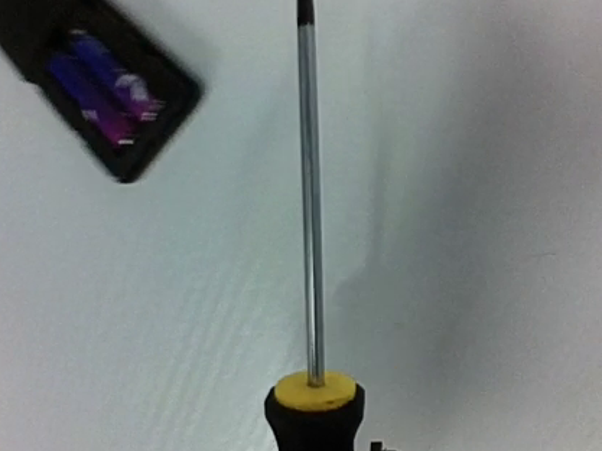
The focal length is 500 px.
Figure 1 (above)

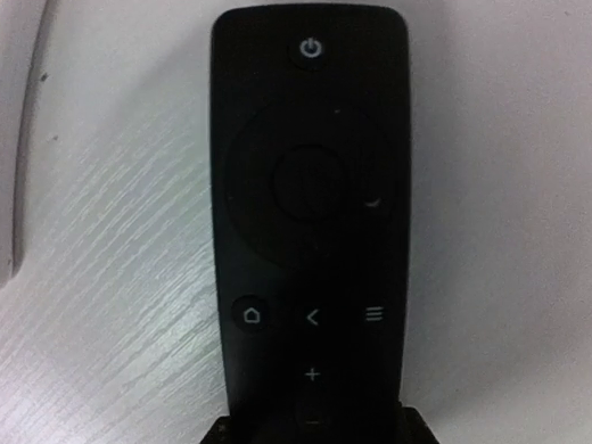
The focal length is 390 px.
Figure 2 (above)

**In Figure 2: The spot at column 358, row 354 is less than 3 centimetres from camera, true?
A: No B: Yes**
A: No

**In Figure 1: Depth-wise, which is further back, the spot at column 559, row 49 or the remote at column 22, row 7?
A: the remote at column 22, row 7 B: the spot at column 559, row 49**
A: the remote at column 22, row 7

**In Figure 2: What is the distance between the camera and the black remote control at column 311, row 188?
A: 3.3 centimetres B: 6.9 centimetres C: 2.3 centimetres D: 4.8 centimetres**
B: 6.9 centimetres

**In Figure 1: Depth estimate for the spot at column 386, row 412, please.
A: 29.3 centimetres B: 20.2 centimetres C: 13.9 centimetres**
C: 13.9 centimetres

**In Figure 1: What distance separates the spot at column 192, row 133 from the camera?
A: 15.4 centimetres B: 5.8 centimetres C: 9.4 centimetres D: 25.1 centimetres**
A: 15.4 centimetres

